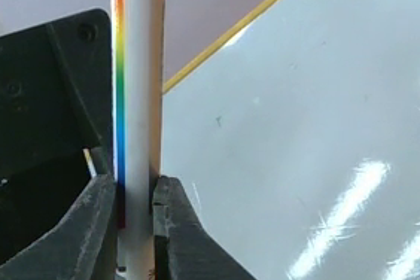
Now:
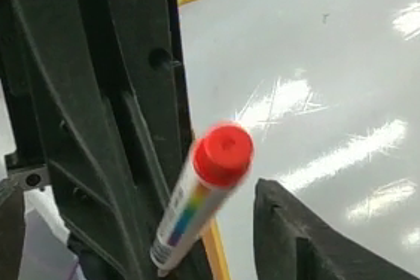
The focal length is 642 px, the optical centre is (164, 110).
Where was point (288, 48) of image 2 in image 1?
[200, 162]
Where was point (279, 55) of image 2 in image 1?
[194, 172]
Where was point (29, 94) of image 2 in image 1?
moved
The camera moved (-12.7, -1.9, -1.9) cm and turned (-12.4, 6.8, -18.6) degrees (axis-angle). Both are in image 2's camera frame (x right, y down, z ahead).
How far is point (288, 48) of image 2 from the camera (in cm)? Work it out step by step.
Same point in image 1: (200, 162)
Lens distortion: small
Corrected for the turn = (200, 162) rotated by (12.4, -6.8, 18.6) degrees = (129, 21)
Shift in x = 129 − 288 = -159 px
Pixels from centre = 129 − 164 = -35 px
Depth = (focal length × move right − pixels from centre × move ahead) / shift = (642 × (-12.7) − (-35) × (-1.9)) / (-159) = (-8153.4 − 66.5) / (-159) = -8219.9 / (-159) = 51.7 cm
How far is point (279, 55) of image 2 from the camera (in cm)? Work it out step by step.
Same point in image 1: (194, 172)
Lens distortion: small
Corrected for the turn = (194, 172) rotated by (12.4, -6.8, 18.6) degrees = (120, 29)
Shift in x = 120 − 279 = -159 px
Pixels from centre = 120 − 164 = -44 px
Depth = (focal length × move right − pixels from centre × move ahead) / shift = (642 × (-12.7) − (-44) × (-1.9)) / (-159) = (-8153.4 − 83.6) / (-159) = -8237 / (-159) = 51.8 cm
